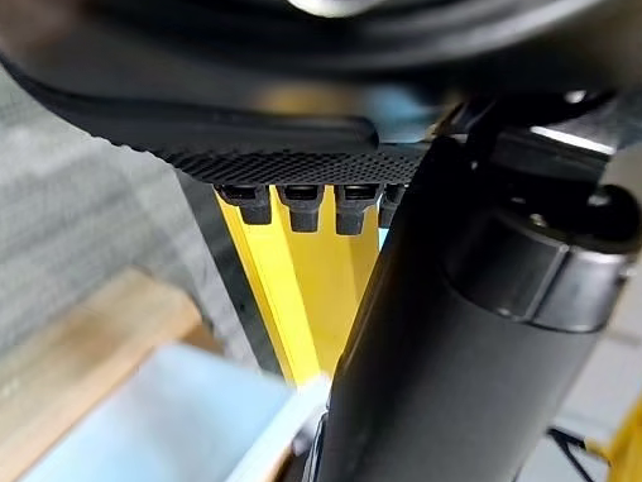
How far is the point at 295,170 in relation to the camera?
0.100 meters

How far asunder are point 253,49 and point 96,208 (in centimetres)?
77.3

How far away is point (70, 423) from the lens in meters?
0.538

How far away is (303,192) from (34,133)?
2.091 ft

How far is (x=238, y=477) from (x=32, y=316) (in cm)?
49.6

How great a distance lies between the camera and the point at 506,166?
0.187 ft

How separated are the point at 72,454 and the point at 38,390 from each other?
0.107m

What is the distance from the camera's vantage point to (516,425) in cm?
6.4

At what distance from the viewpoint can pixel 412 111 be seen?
5.6 centimetres

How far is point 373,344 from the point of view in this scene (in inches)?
2.77

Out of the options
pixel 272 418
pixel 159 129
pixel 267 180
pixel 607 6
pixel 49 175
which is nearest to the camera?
pixel 607 6

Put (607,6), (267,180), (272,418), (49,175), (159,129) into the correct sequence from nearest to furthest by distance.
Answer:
(607,6) → (159,129) → (267,180) → (272,418) → (49,175)

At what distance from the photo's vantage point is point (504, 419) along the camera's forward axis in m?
0.063

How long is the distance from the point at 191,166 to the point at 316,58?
2.34 inches

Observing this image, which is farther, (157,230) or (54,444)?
(157,230)

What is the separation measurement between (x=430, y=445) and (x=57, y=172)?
74.9 cm

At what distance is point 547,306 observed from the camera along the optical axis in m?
0.055

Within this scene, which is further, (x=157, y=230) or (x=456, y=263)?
(x=157, y=230)

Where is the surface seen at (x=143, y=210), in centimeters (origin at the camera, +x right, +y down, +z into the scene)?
(-35.5, -5.9, 78.4)

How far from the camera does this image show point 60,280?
2.272 feet

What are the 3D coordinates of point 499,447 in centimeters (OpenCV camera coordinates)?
(3.2, 3.7, 6.6)

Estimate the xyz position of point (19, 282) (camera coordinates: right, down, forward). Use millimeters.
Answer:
(-495, 70, 643)

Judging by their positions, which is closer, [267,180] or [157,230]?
[267,180]
